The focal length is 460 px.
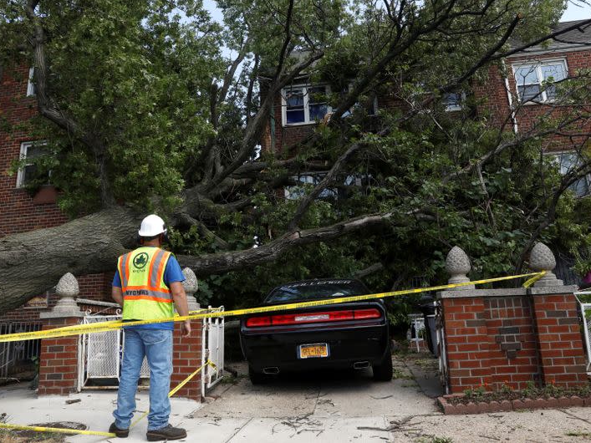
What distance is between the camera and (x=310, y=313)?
5.39m

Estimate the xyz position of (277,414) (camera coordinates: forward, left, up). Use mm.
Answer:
(4739, 180, -1989)

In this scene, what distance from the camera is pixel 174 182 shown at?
739 centimetres

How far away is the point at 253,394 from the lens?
18.8 ft

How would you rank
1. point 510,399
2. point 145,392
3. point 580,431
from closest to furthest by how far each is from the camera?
point 580,431, point 510,399, point 145,392

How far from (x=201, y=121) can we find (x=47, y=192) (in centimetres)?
703

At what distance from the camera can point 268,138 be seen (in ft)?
46.7

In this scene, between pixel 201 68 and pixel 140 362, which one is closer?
pixel 140 362

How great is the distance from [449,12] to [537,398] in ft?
24.5

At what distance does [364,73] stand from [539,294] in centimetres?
804

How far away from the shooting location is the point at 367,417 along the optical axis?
439cm

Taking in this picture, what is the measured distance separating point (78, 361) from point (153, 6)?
7760 mm

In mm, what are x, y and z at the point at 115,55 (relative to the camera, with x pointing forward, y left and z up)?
(6917, 2687, 2482)

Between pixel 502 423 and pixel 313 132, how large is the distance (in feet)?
27.8

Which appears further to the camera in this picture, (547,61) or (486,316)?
(547,61)

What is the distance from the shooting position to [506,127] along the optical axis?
12889mm

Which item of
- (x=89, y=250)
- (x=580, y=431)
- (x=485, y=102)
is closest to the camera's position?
(x=580, y=431)

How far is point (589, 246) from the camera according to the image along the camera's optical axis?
1132cm

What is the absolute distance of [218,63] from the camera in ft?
35.8

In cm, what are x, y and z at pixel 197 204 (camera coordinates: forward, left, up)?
(981, 208, 36)

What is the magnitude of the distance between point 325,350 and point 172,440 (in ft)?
6.73

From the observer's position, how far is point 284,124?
14.9 m

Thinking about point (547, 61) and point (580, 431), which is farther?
point (547, 61)
